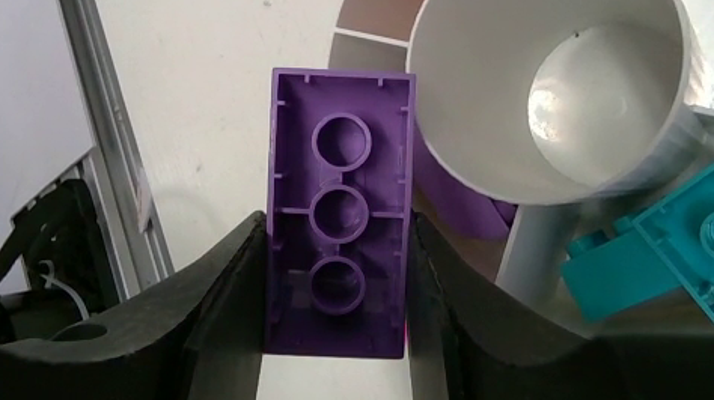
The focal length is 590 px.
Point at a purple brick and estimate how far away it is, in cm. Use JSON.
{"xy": [342, 125], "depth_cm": 13.8}
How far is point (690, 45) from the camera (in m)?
0.111
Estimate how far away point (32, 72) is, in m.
0.452
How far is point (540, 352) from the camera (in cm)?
6.9
